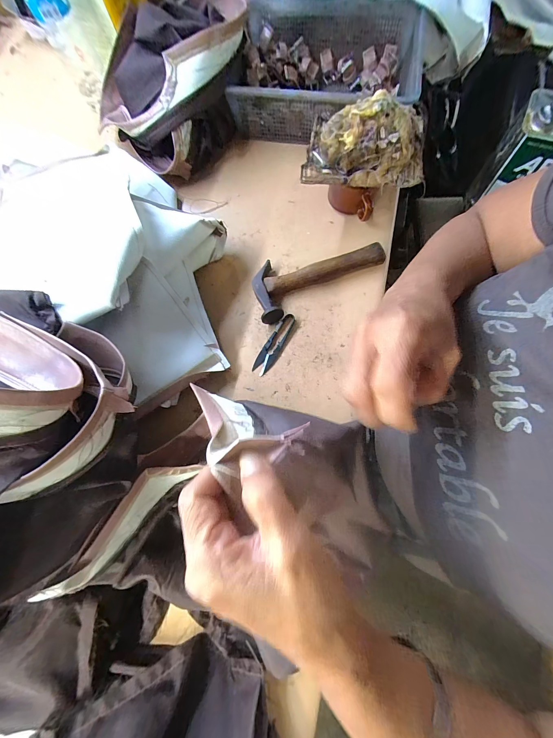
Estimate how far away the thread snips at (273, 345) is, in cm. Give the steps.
Endpoints: (294, 317), (259, 375)
Actual span ≈ 10.0 cm
Span in the image = √((294 - 259)² + (375 - 317)²) = 68 px
Focal length ≈ 280 px
Depth = focal length × actual span / span in the image = 280 × 10.0 / 68 = 41.2 cm
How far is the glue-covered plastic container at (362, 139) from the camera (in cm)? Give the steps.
Endpoints: (310, 139), (424, 139)
Actual span ≈ 15.0 cm
Span in the image = 424 - 310 = 114 px
Depth = focal length × actual span / span in the image = 280 × 15.0 / 114 = 36.8 cm
